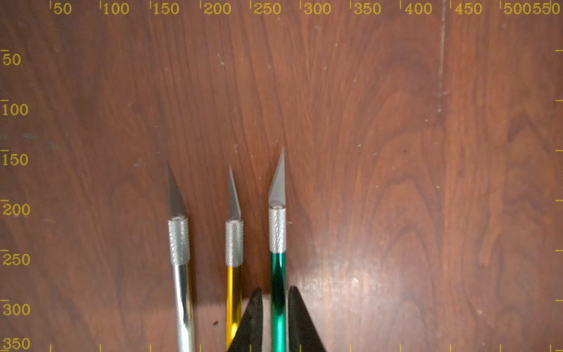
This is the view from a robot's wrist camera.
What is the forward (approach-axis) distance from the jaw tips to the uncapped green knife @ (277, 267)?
approximately 0.007m
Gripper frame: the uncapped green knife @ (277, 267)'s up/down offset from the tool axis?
0.009m up
